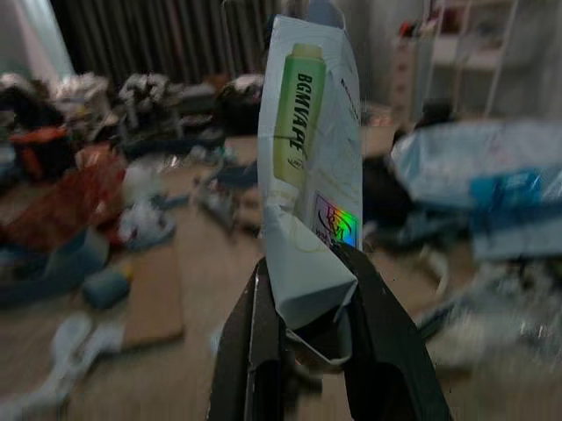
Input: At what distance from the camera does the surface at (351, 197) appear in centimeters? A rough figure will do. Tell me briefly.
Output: About 12 cm.
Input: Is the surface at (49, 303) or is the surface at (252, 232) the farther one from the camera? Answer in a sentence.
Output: The surface at (252, 232) sits farther back.
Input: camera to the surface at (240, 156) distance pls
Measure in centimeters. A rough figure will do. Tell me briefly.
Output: 63 cm.
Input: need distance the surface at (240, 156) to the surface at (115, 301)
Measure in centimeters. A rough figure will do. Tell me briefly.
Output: 38 cm
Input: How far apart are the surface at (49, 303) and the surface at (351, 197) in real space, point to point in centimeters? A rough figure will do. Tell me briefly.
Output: 30 cm
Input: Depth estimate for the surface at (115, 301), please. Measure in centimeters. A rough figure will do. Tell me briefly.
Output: 29 cm or so.
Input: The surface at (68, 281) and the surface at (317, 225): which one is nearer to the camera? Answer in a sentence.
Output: Pretty sure it's the surface at (317, 225).
